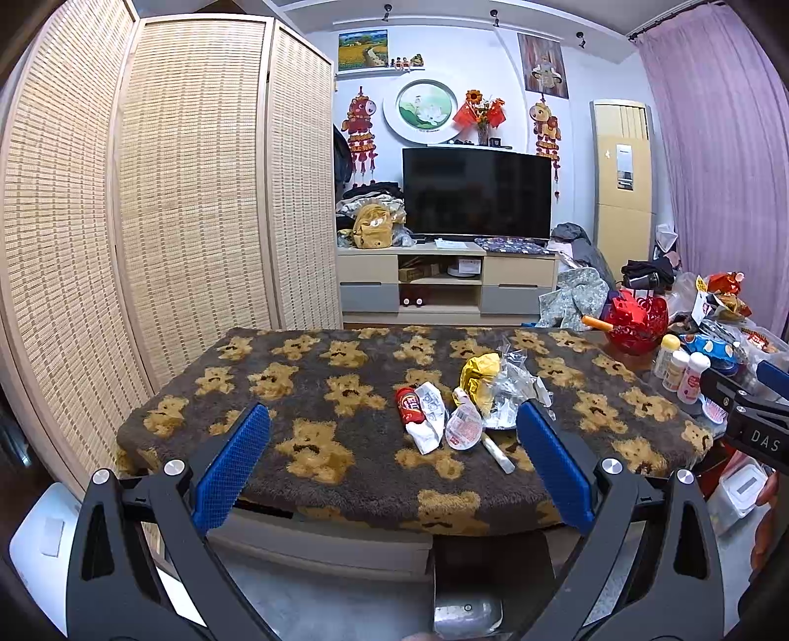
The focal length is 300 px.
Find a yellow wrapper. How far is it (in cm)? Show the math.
Location: (478, 374)
Endpoints: (459, 377), (491, 385)
Size in pixels = √((491 − 459)² + (385 − 377)²) = 33 px
Physical size ≈ 5.4 cm
Depth = focal length × physical size / size in pixels = 300 × 5.4 / 33 = 49.1 cm
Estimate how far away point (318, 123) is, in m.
1.03
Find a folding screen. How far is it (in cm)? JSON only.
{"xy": [148, 197], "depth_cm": 54.4}
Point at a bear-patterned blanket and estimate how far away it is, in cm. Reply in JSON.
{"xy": [316, 389], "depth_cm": 55.8}
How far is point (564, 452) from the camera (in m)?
0.07
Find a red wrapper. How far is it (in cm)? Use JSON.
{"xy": [410, 406], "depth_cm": 46.8}
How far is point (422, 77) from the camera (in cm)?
175.4
